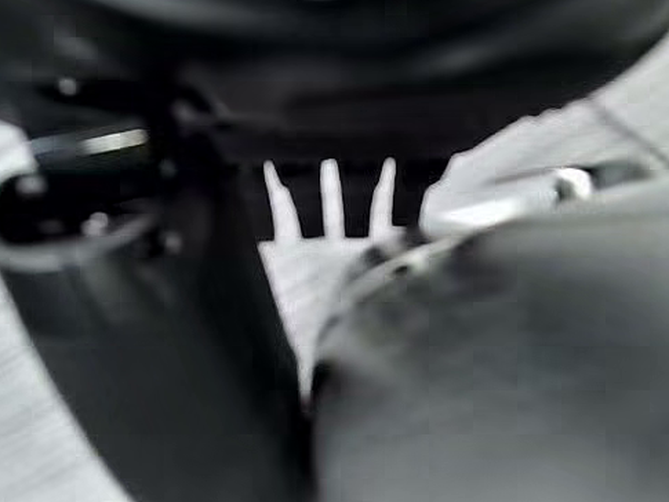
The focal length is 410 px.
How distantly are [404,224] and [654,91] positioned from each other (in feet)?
2.609

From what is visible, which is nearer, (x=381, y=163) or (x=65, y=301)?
(x=65, y=301)

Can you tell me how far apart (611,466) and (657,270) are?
8.6cm

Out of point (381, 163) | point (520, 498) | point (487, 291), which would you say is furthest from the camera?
point (487, 291)

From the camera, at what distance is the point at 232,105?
6.1 centimetres

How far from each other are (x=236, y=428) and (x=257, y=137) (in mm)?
70

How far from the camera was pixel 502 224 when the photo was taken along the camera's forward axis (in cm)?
17.9

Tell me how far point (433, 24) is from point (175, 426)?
9.5 cm

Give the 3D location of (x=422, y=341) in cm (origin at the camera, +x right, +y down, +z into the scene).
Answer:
(3.1, 3.2, 14.5)

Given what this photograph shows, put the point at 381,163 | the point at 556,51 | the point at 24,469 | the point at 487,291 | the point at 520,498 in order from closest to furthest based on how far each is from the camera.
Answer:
the point at 556,51, the point at 520,498, the point at 381,163, the point at 487,291, the point at 24,469

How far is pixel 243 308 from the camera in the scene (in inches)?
3.74

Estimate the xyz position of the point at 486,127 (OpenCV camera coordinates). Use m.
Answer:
(0.025, -0.021, 0.069)

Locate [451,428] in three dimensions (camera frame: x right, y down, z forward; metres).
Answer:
(0.033, 0.050, 0.119)

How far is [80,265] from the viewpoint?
0.073 meters

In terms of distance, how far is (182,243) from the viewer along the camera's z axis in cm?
8.0

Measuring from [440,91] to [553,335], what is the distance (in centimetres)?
6.5

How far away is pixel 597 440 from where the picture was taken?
2.95 inches

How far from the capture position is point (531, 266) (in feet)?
0.499

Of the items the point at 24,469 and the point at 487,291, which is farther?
the point at 24,469

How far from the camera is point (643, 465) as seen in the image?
6.9 cm

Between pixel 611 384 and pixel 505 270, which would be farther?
pixel 505 270

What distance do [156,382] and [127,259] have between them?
0.100 ft

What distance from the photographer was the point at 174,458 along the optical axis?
0.331ft
